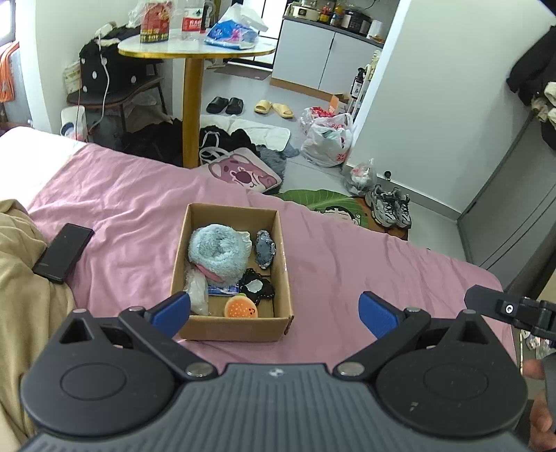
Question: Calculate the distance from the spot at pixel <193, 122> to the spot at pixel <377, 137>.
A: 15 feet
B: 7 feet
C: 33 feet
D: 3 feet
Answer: D

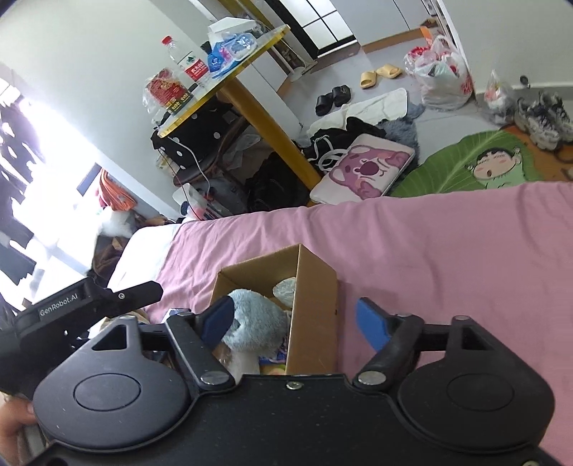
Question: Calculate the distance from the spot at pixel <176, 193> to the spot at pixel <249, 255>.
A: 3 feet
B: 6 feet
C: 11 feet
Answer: A

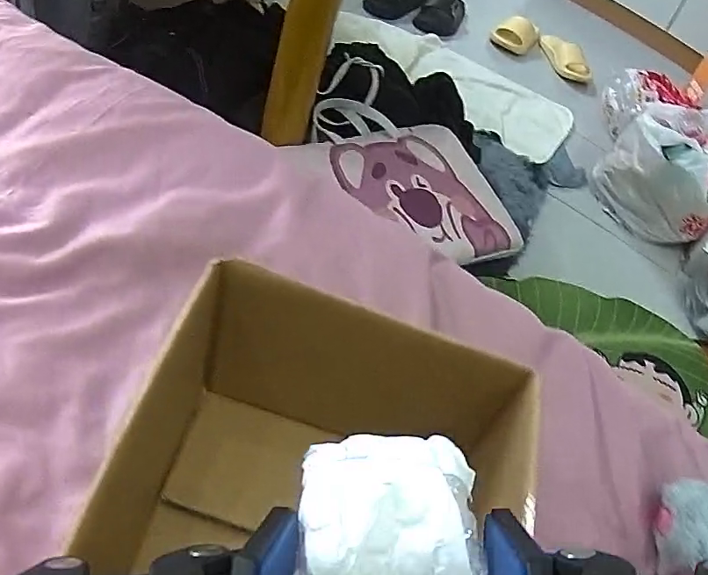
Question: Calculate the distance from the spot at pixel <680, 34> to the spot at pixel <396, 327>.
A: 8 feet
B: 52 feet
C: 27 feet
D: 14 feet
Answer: A

